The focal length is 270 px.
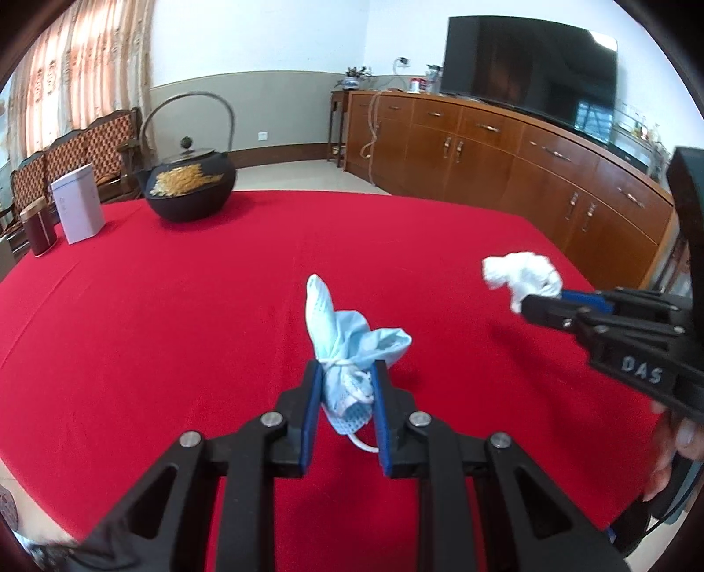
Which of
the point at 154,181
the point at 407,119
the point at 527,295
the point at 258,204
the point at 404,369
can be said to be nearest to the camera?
the point at 527,295

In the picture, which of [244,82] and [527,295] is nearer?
[527,295]

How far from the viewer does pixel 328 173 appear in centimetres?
214.6

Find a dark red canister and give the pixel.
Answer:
[38, 231]

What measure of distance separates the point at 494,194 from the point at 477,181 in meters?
0.121

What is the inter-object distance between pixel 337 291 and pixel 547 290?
0.168 metres

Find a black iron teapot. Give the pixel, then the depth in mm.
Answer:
(189, 185), 286 mm

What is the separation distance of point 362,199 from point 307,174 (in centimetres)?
193.8

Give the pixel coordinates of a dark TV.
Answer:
(528, 71)

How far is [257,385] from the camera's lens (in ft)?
0.526

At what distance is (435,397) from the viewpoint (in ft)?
0.528

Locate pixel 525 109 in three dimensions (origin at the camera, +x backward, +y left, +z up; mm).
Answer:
(-926, -987, 1037)

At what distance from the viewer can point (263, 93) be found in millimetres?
1836

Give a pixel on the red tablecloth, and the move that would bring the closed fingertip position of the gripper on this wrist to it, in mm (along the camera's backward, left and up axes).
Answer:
(175, 330), offset (-56, 136, 10)

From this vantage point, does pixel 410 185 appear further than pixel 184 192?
Yes

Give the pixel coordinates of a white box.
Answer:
[78,209]

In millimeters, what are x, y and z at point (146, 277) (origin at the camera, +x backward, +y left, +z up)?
(-233, 213, 25)

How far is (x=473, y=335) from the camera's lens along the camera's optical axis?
204 millimetres

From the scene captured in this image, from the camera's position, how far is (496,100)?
1.051 meters

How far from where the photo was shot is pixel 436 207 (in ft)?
1.407

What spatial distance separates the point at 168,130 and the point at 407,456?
2.724 m

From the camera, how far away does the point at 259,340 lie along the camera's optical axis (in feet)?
0.618

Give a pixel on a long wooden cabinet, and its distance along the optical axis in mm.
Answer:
(505, 159), 965 mm
